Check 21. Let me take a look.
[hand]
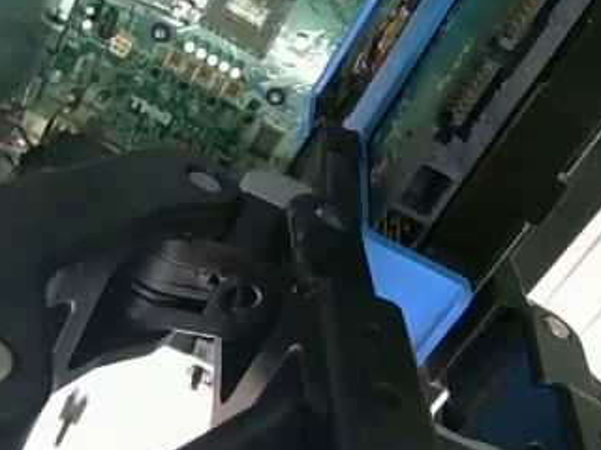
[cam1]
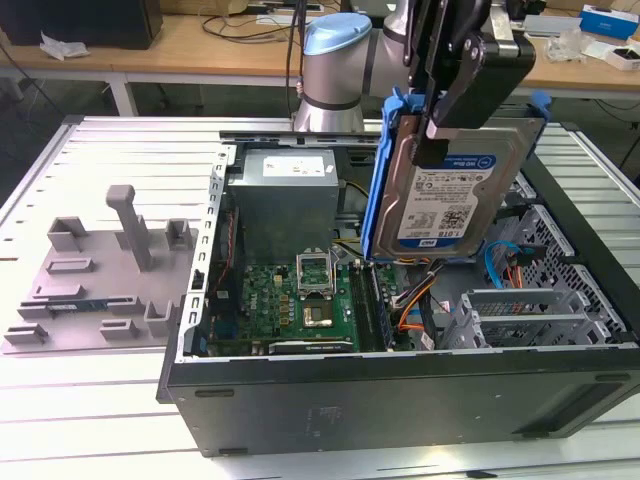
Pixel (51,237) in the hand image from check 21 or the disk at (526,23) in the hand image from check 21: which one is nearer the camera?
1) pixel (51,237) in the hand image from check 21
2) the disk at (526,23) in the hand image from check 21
1
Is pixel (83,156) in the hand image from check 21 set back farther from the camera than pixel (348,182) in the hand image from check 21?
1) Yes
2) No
1
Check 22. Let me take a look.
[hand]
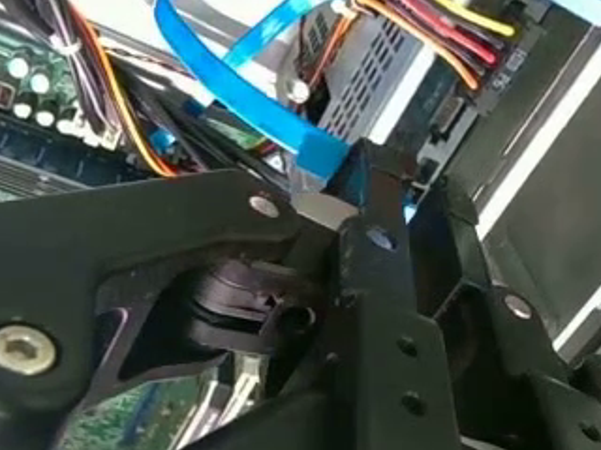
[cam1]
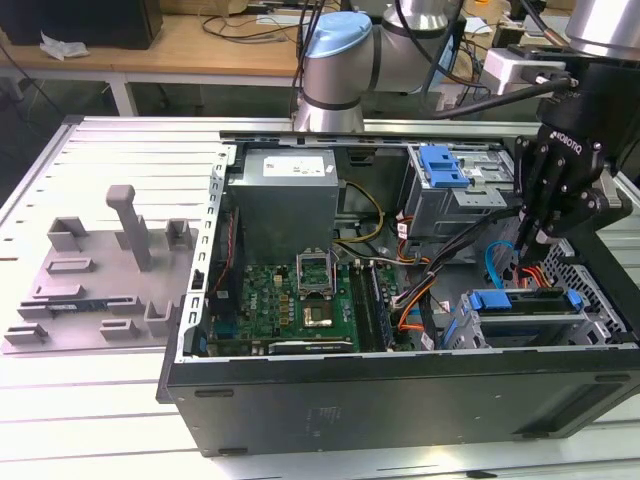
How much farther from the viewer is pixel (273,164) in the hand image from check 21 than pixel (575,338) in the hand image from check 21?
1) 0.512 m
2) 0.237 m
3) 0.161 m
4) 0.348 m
4
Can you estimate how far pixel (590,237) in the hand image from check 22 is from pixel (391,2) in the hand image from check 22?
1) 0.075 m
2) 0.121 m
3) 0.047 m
2
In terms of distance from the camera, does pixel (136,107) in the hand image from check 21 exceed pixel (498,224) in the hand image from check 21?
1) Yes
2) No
1
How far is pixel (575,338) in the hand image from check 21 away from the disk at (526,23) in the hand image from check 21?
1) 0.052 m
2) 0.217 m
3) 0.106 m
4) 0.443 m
1
